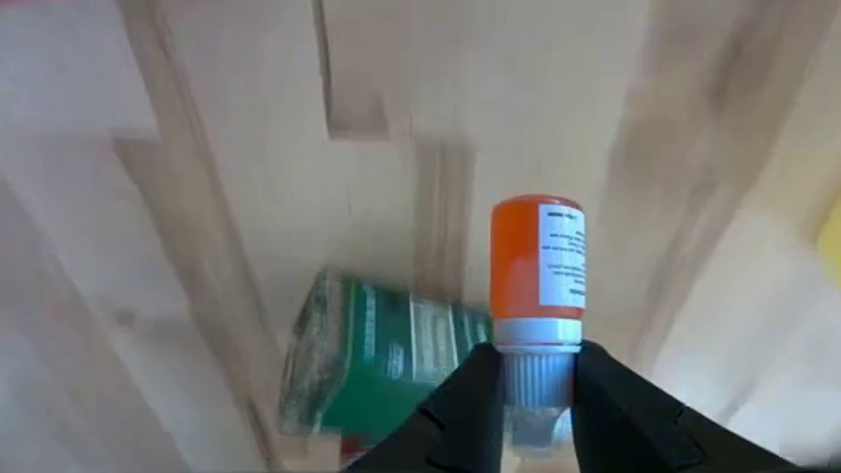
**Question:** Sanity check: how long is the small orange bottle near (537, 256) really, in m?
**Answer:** It comes to about 0.049m.

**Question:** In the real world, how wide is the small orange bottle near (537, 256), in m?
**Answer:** 0.017m wide.

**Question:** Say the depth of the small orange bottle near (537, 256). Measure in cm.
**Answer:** The depth is 9.7cm.

